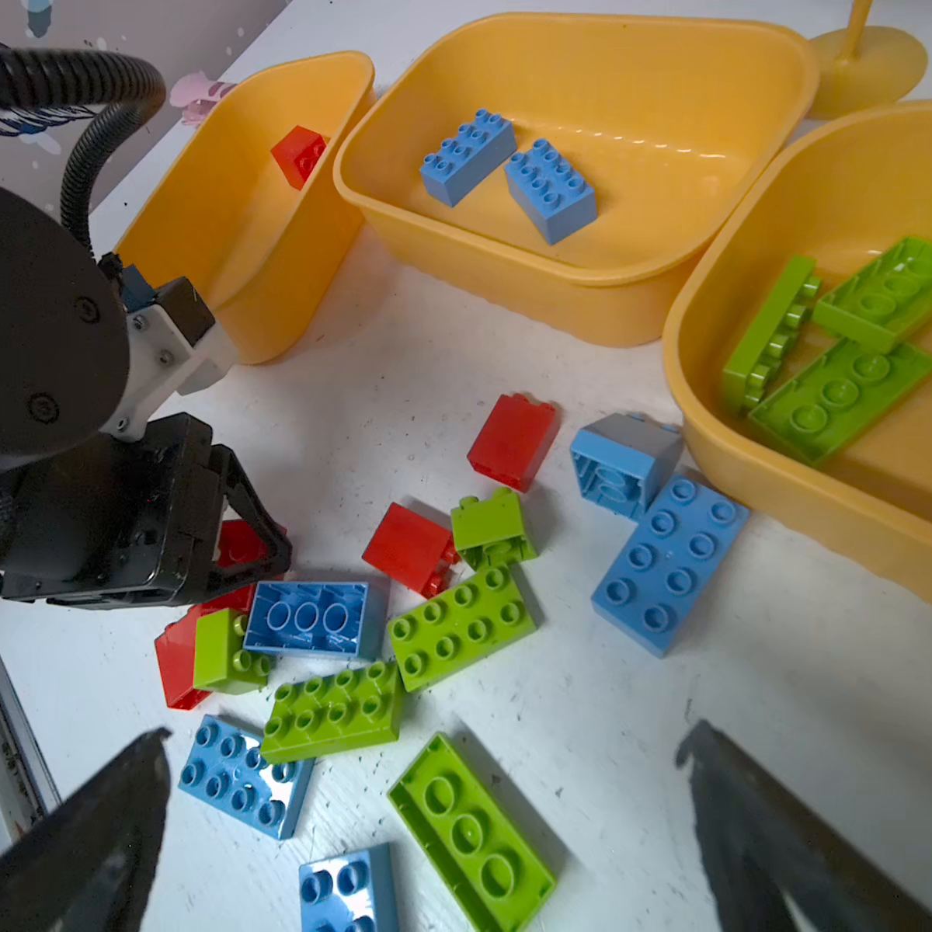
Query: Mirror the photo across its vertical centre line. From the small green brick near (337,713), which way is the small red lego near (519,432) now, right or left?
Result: left
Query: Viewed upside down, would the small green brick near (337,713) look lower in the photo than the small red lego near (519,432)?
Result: no
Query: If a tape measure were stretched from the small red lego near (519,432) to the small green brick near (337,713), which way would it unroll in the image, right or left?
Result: left
